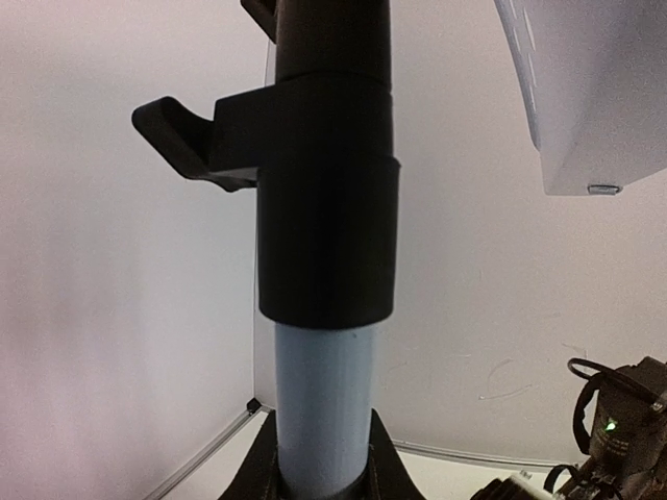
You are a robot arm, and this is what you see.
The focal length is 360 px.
nearer the camera, the green light near (610, 425) or the spot at (170, 50): The green light near (610, 425).
depth to the spot at (337, 434): 0.053 metres.
camera depth of the spot at (137, 23): 0.326 metres.
the spot at (247, 308) camera range: 0.652 metres.
